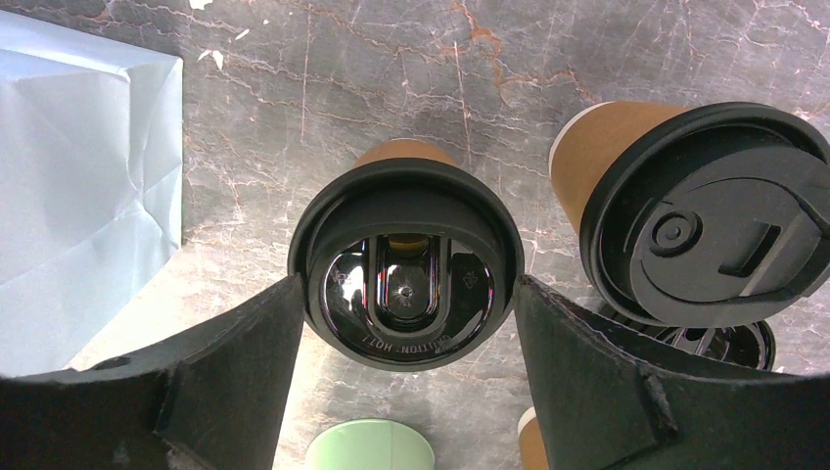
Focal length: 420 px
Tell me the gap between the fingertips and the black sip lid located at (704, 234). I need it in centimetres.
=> 10 cm.
